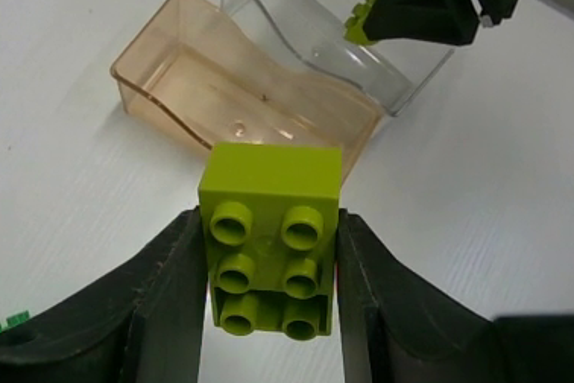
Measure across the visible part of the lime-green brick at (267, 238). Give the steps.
Physical span ≈ 4.9 cm
Endpoints: (264, 329), (271, 146)
Span in pixels = √((271 − 264)² + (329 − 146)²) = 183 px
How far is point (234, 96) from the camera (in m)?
0.45
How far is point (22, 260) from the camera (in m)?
0.38
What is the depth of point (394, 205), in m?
0.44
